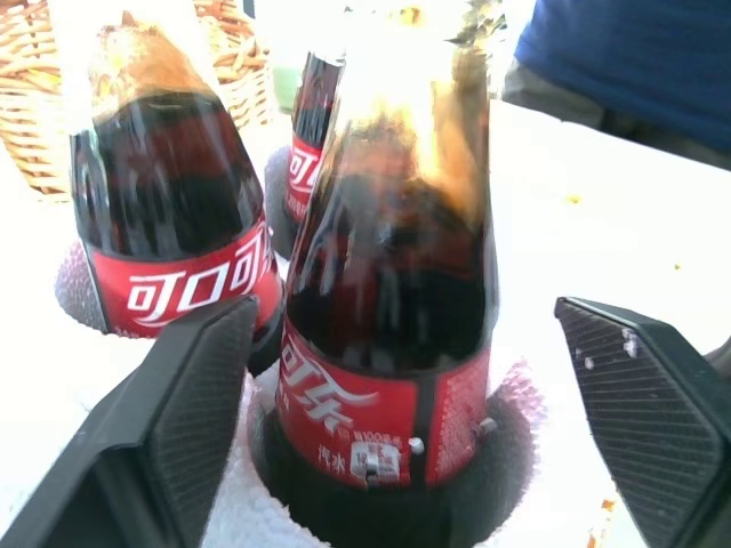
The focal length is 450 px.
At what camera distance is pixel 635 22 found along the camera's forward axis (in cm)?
49.4

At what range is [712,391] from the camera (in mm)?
64

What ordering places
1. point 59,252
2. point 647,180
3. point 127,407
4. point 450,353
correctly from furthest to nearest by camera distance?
point 647,180
point 59,252
point 450,353
point 127,407

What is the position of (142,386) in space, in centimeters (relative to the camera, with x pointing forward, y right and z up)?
(6.5, -3.2, -1.6)

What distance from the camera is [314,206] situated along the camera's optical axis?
9.2 cm

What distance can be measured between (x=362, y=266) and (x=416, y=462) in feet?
0.146

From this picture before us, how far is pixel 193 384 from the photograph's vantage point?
0.229ft

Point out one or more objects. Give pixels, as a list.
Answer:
- dark glass cola bottle (388, 309)

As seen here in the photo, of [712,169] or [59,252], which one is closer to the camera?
[59,252]

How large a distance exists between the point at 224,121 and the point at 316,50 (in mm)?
62

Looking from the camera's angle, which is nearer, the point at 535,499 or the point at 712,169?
the point at 535,499

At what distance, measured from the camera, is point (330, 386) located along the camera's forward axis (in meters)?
0.090

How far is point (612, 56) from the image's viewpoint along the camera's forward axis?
1.725 feet

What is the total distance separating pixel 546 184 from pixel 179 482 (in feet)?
1.409

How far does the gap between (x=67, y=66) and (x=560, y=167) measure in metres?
0.454

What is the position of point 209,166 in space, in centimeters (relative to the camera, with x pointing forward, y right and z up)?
(11.6, -4.0, 2.8)

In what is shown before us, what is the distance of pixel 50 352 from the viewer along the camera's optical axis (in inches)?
4.34

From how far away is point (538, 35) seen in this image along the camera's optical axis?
57.1 centimetres
